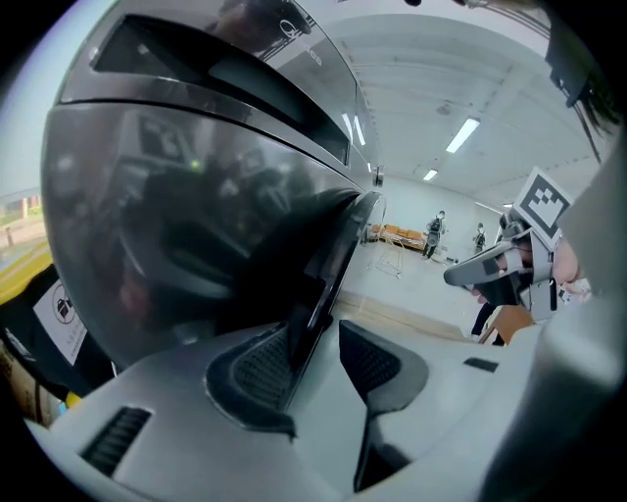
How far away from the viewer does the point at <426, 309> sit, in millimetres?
About 1532 mm.
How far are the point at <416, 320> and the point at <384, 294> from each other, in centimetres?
It's about 66.4 cm.
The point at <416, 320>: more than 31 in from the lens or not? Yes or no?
yes
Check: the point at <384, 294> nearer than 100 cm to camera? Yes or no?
no
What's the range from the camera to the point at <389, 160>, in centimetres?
Approximately 395.3 cm.
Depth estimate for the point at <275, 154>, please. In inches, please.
The camera is 2.8 in from the point at <275, 154>.
